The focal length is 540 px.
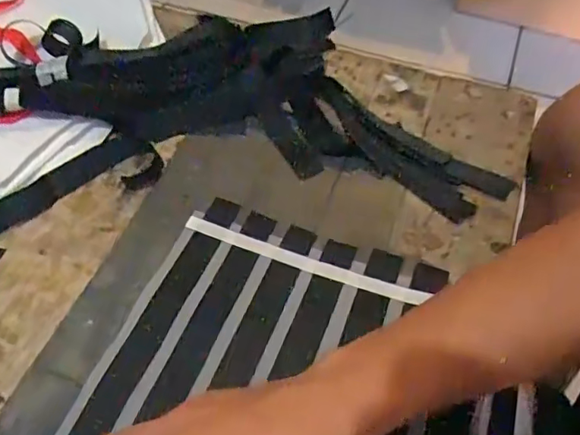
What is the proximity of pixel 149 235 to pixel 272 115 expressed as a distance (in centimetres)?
16.9

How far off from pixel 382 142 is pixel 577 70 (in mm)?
1164

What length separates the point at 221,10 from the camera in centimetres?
126.6

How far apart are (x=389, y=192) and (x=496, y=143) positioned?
0.380 feet

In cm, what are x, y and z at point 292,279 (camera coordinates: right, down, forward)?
(0.2, 5.0, 43.0)

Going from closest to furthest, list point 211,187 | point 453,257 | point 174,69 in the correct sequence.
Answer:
point 453,257, point 211,187, point 174,69

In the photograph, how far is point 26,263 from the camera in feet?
1.412

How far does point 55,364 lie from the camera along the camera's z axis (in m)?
0.382

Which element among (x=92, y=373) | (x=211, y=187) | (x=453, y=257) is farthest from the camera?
(x=211, y=187)

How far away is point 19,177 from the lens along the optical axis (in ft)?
1.502

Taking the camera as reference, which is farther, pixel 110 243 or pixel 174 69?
pixel 174 69

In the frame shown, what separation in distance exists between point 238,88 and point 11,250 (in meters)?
0.255

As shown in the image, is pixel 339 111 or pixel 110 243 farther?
pixel 339 111

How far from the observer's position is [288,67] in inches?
21.06

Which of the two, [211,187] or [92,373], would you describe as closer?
[92,373]

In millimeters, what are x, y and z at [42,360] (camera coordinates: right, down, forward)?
(-180, 105, 383)

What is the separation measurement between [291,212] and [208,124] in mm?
130

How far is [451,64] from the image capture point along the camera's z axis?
48.05 inches

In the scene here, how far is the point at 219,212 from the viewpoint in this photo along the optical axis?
0.466 m

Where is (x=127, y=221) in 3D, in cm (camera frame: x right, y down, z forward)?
(-14.1, 0.3, 46.2)

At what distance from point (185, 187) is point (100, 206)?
7.6 centimetres

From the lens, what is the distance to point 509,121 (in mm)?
522

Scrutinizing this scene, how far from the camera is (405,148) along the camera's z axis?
497 millimetres
